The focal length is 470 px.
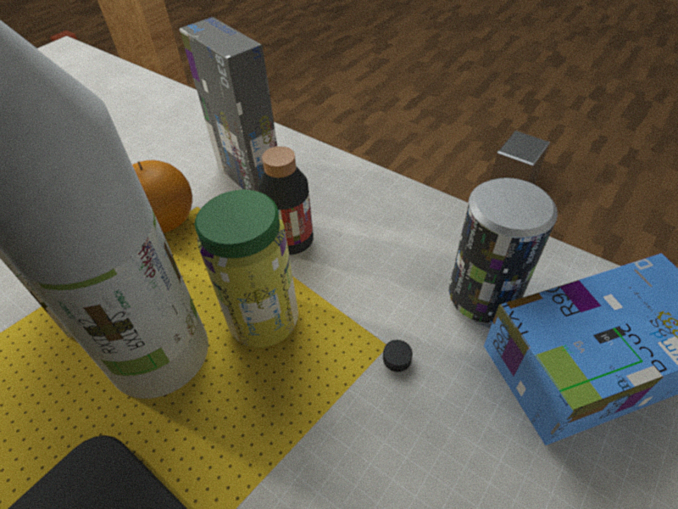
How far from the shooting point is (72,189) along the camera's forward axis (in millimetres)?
243

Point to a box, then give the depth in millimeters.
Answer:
[232, 97], 459 millimeters

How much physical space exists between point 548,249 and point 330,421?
0.287 meters

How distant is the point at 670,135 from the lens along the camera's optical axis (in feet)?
7.098

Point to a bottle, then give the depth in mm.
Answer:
(288, 196), 442 mm

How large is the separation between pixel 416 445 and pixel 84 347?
10.20 inches

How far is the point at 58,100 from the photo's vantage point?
0.231 m

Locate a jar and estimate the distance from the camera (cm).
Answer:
(248, 265), 33.8 cm

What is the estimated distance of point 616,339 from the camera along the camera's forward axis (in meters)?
0.347

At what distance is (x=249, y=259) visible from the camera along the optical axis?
33.8 centimetres

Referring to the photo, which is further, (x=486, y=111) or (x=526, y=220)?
(x=486, y=111)

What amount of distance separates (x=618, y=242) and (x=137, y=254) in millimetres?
1848

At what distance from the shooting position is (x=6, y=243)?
257 mm

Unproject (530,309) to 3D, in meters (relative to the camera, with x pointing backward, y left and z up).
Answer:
(-0.367, -0.148, -0.042)

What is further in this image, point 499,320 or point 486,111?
point 486,111

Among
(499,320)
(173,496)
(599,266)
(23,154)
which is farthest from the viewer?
(599,266)

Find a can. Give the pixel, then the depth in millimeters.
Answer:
[499,246], 357 millimeters

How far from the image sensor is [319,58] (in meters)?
2.762

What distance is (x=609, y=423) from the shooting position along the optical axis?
0.371 m

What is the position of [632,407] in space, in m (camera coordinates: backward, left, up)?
(-0.365, -0.226, -0.118)

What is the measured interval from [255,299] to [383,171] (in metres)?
0.284
